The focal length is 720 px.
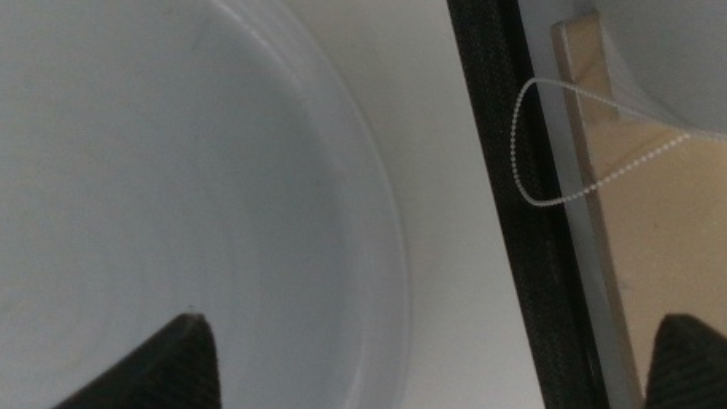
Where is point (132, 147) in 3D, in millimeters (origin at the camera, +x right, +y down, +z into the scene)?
(-53, -13, 168)

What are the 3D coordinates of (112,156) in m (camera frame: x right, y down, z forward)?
(-0.058, -0.011, 0.168)

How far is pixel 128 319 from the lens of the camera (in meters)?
0.173

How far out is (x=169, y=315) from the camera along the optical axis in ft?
0.578

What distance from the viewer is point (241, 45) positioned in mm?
168

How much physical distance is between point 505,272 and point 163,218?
8.3 cm

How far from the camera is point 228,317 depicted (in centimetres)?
17.6

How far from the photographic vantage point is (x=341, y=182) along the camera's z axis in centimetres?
17.2

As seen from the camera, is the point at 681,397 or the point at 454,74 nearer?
the point at 681,397

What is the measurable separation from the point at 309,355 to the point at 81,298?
0.181ft

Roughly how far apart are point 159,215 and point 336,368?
0.186 ft

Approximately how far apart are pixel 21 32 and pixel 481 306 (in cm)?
12.6

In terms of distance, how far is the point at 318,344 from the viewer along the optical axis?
6.99 inches

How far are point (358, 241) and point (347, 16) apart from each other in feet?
0.173

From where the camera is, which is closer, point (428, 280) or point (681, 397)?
point (681, 397)

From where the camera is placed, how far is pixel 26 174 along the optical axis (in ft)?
0.558

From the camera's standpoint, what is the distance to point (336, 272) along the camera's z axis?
6.85 inches

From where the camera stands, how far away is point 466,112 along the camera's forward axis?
0.560ft

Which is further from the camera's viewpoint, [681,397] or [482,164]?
[482,164]

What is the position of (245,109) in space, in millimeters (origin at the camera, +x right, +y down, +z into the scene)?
(-27, -22, 167)

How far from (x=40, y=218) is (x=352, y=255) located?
0.073 m
